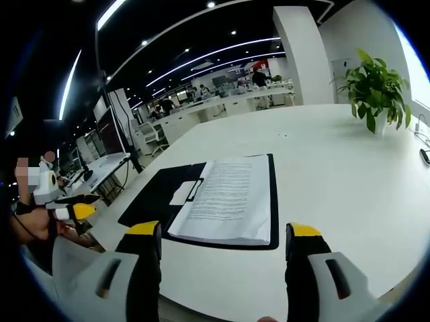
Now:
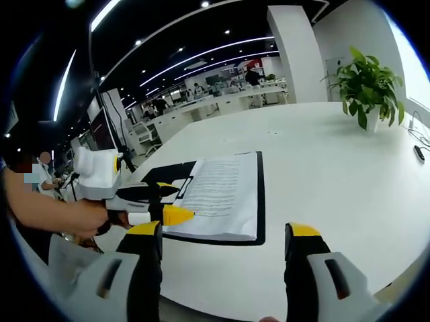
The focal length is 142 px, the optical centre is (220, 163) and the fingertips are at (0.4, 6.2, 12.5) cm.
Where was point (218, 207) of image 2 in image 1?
[231, 211]
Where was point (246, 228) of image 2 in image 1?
[261, 233]
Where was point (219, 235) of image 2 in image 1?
[232, 240]
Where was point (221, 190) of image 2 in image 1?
[233, 193]
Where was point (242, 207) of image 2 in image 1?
[255, 211]
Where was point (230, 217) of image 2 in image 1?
[243, 220]
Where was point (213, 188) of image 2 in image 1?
[225, 191]
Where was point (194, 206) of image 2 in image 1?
[206, 210]
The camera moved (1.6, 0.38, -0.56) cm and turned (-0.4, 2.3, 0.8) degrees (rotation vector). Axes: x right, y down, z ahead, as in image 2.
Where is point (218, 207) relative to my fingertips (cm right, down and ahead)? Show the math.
Match in image 1: (231, 211)
Lens distortion: small
Corrected for the turn = (231, 211) rotated by (0.4, -2.3, -0.8) degrees = (226, 210)
Disparity in x = 226 - 218 = 8 px, too small to triangulate
Depth by eye ≈ 29.5 cm
Right of the camera ≈ -0.4 cm
Down from the camera ≈ 9.4 cm
Offset = (right, down, depth) - fingertips = (-0.4, 9.4, 29.5) - (0.4, 6.2, 12.5) = (-0.8, 3.2, 17.0) cm
Between the fingers? no
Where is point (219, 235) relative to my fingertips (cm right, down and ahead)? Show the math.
Match in image 1: (232, 240)
Lens distortion: too large to triangulate
Depth by eye ≈ 23.3 cm
Right of the camera ≈ -0.2 cm
Down from the camera ≈ 13.0 cm
Offset = (right, down, depth) - fingertips = (-0.2, 13.0, 23.3) - (0.4, 6.2, 12.5) = (-0.6, 6.8, 10.8) cm
Between the fingers? no
